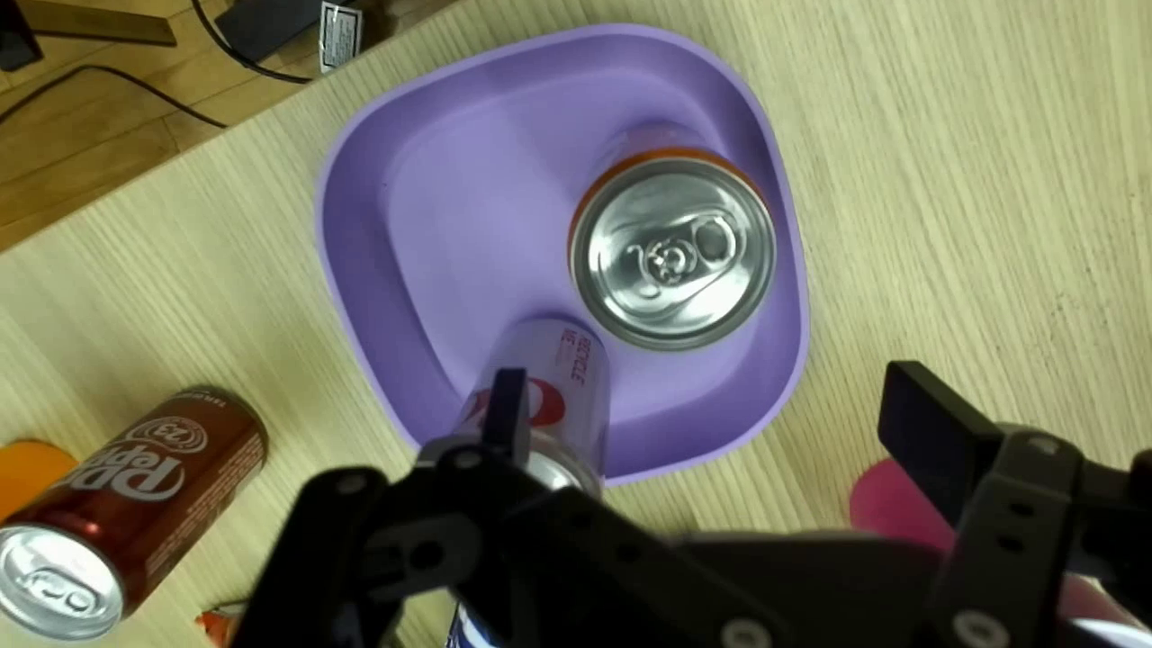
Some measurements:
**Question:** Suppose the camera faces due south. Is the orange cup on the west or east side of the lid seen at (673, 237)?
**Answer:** east

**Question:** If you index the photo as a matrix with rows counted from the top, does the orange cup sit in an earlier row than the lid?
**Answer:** no

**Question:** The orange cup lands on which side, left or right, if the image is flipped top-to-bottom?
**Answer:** left

